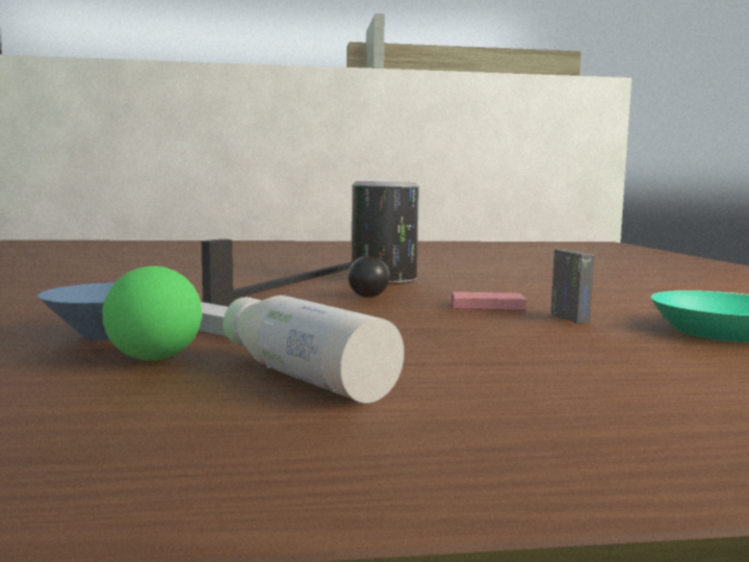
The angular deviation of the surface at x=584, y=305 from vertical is 0°.
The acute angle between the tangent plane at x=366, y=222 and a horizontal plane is 90°.
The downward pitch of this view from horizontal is 9°.
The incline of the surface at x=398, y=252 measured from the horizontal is 90°.
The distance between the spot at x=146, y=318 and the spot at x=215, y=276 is 15.3 cm.
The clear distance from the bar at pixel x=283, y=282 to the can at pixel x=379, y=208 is 4.1 cm.
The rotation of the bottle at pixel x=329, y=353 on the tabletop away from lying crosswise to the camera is 47°.
